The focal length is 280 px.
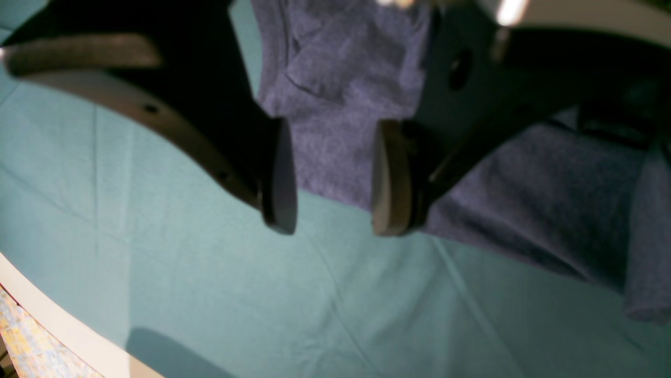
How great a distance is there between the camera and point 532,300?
0.262m

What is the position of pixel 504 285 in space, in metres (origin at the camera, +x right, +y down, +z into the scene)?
(0.157, 0.090, 0.266)

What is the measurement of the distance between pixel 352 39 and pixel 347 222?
0.172 m

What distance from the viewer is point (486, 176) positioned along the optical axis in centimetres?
22.9

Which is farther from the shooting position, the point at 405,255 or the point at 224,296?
the point at 224,296

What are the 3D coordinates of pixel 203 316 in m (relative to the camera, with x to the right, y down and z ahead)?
(-0.195, 0.188, 0.420)

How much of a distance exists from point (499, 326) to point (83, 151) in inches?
21.93

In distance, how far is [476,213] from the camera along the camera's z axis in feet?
0.813

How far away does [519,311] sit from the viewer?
0.268 meters

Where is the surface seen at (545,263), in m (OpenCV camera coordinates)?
(0.178, 0.063, 0.241)

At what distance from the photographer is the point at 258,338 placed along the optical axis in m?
0.397

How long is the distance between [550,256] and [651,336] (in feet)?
0.409

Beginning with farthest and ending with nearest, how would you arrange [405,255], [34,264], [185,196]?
[34,264] → [185,196] → [405,255]

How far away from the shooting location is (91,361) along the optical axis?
58.9cm

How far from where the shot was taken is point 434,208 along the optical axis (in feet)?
0.848

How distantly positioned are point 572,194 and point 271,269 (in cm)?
30.8

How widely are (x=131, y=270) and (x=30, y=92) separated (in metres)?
0.299

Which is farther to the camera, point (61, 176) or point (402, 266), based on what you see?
point (61, 176)

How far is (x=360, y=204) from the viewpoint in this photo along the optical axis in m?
0.271

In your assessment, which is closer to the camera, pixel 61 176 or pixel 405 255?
pixel 405 255

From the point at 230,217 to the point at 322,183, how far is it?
0.459 feet

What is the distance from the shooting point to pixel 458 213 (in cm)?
25.2

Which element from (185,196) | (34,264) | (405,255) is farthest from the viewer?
(34,264)
